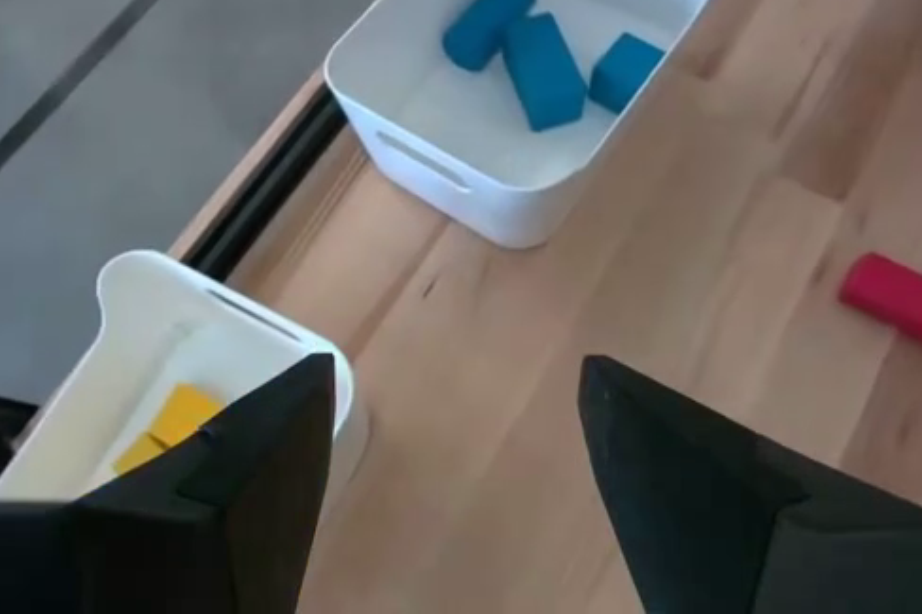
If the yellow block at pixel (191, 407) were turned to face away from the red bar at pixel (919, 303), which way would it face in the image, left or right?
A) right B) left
B) left
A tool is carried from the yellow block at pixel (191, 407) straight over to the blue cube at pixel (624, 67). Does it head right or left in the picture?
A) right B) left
A) right
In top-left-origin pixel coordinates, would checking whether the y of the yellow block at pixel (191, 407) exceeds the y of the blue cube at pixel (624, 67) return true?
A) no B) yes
B) yes
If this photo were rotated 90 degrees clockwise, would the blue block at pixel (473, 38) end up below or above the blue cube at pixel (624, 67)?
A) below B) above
B) above
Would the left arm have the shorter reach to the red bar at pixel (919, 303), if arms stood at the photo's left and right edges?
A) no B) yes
A) no
